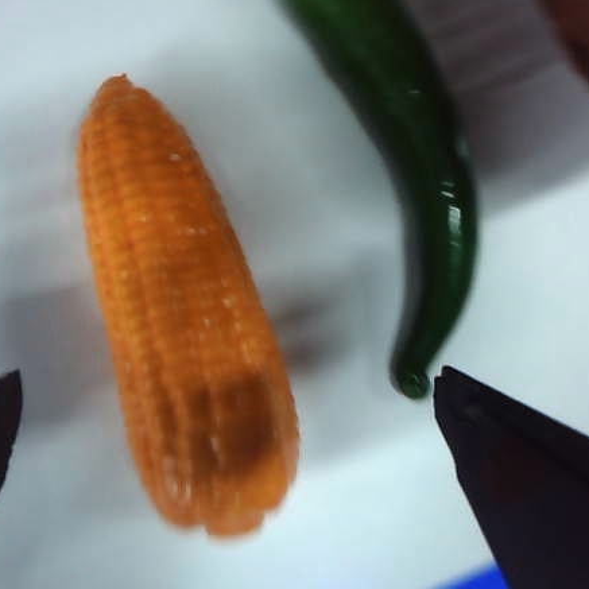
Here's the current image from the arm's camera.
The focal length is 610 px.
(1) How much length does the corn have, in centimeters? Round it. Say it as you would aloud.
Solution: Thirteen centimetres
(2) open gripper how much for the corn, in centimeters? Round it. Say it as you would aloud.
Solution: Four centimetres
(3) Which is further into the scene, the dark green cucumber or the corn?
Solution: The dark green cucumber
(4) Between the corn at 201,376 and the dark green cucumber at 348,8, what's the distance, in centimeters? Round it. Say it as you would aloud.
Solution: Twelve centimetres
